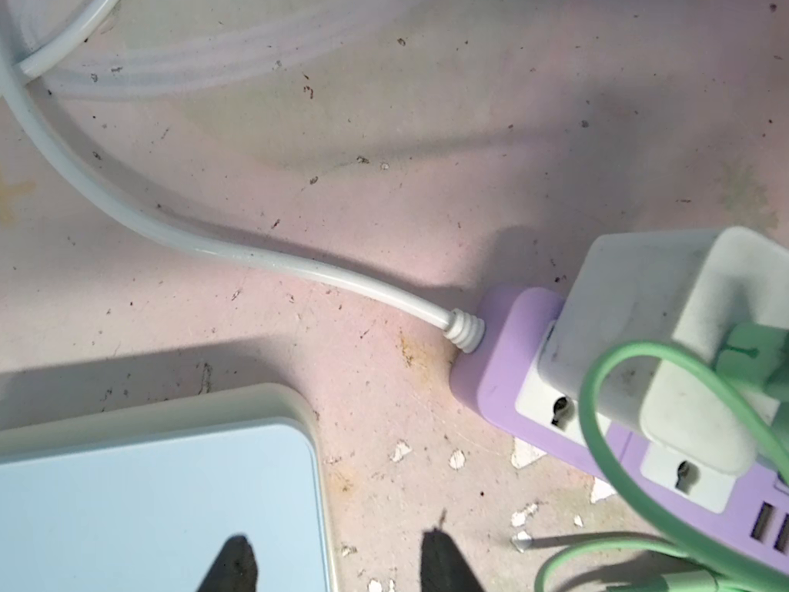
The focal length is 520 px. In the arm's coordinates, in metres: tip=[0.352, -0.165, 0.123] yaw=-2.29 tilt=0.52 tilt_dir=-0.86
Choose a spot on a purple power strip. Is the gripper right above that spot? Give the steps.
Purple power strip: pixel (761, 527)
Spot straight below the gripper: (316, 396)
Offset right in the picture ≈ 0.162 m
Offset up in the picture ≈ -0.042 m
Picture right, in the arm's axes = (cos(yaw), sin(yaw)) = (cos(-2.29), sin(-2.29)) = (-0.659, -0.752)
Picture up, in the arm's axes = (-sin(yaw), cos(yaw)) = (0.752, -0.659)
Move = offset right · picture right + offset up · picture up = 0.162 · (-0.659, -0.752) + (-0.042) · (0.752, -0.659) = (-0.138, -0.094) m
New position = tip + move = (0.352, -0.165) + (-0.138, -0.094) = (0.214, -0.259) m
Length of the move = √((-0.138)² + (-0.094)²) = 0.167 m
Lined up (within 0.02 m)? 0.167 ≥ 0.02, so no
